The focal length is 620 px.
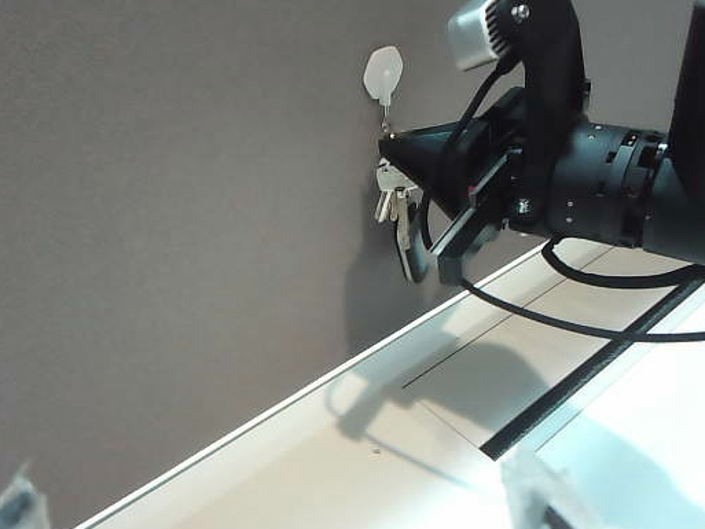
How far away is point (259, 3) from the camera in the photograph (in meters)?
0.303

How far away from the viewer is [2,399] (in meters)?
0.306

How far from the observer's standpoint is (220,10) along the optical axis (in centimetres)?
29.1

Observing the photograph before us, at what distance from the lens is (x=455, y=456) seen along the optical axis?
1.482 ft

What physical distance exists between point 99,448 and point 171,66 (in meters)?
0.224

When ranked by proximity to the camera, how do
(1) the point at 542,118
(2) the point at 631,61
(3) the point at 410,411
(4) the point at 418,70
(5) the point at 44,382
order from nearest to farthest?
(1) the point at 542,118, (5) the point at 44,382, (4) the point at 418,70, (3) the point at 410,411, (2) the point at 631,61

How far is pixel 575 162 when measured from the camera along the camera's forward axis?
29.6cm

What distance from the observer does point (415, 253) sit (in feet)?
1.491

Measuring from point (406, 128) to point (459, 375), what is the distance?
0.704 ft

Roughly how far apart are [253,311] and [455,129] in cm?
16.9

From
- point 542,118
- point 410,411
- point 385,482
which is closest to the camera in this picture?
point 542,118

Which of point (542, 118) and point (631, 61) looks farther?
point (631, 61)

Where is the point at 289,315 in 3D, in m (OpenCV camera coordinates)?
(-0.043, 0.035, 0.425)

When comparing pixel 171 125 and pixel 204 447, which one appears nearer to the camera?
pixel 171 125

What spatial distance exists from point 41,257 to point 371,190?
8.41 inches

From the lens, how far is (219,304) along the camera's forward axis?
377 millimetres

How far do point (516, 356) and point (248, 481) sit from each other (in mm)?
247

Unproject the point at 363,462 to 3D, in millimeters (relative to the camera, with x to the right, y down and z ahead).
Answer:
(8, 142, 446)

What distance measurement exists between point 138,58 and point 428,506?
326 mm

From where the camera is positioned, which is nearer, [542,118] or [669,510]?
[542,118]

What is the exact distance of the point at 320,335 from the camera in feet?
1.508

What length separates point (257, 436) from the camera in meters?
0.463

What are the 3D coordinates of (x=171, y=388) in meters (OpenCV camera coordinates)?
(-0.112, 0.076, 0.381)
